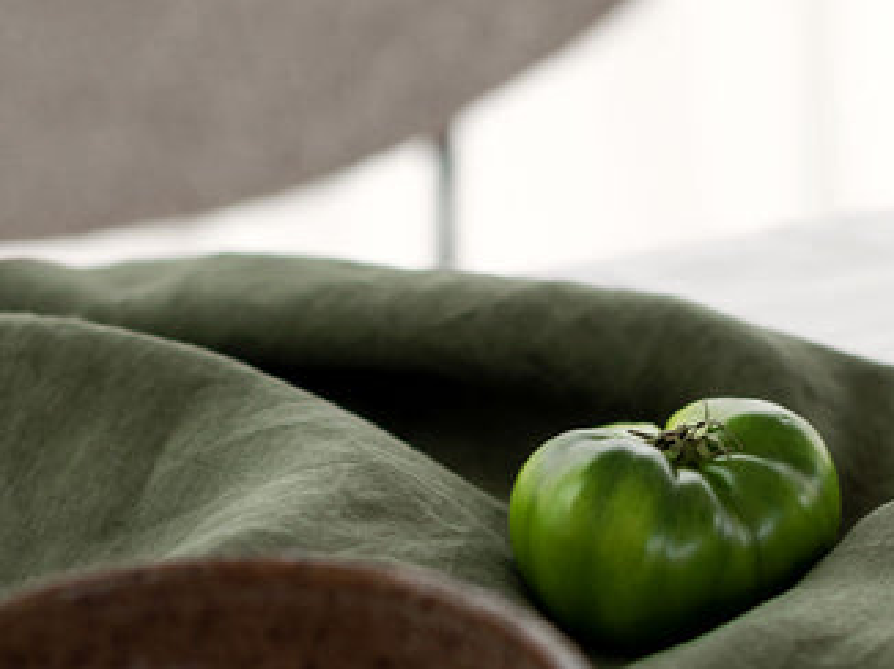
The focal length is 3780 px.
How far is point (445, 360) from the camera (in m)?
0.933
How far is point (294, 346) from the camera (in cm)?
94.9
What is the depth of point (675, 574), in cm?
80.5
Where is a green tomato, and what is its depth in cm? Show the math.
Pixel: (670, 519)
Endpoints: (516, 563), (837, 472)
Size in pixels = √((837 − 516)² + (563 − 472)²) = 334 px
Actual size ≈ 7.2 cm
Distance = focal length × actual size ÷ size in pixels = 3780 × 7.2 ÷ 334 = 81.5 cm
